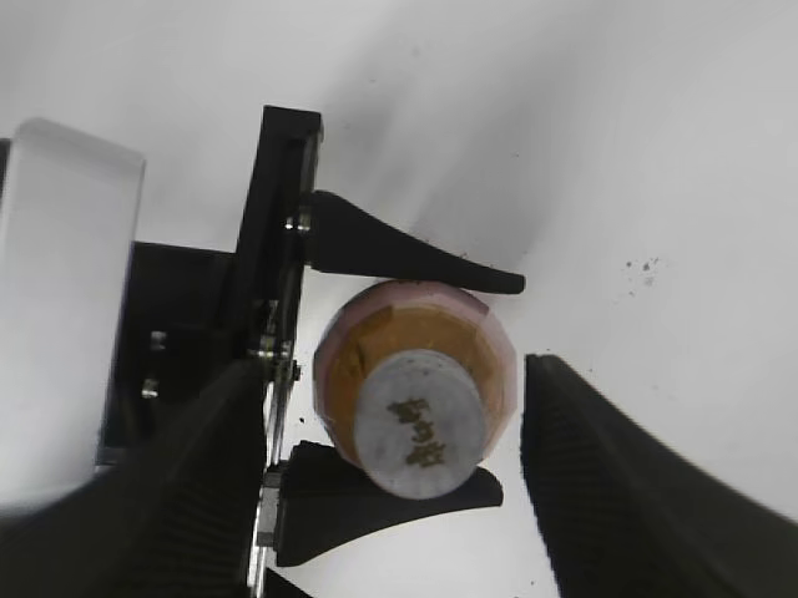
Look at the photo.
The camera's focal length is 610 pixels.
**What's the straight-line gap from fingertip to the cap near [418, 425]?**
0.009 metres

